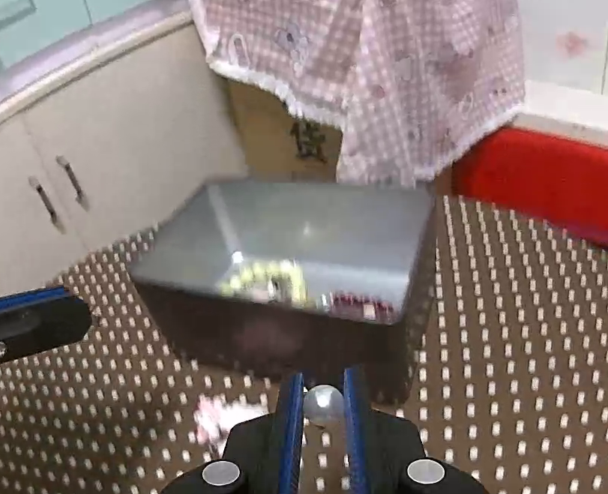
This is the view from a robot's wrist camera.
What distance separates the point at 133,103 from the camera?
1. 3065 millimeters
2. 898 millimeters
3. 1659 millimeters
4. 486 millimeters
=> 2.
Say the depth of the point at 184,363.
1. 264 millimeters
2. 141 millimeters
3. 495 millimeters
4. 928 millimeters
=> 1.
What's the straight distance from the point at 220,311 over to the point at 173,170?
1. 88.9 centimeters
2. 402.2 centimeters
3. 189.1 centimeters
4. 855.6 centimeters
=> 1.
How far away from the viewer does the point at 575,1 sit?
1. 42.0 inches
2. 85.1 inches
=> 1.
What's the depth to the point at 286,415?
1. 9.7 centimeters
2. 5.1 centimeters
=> 1.
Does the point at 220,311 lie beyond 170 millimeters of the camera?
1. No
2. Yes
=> 2.
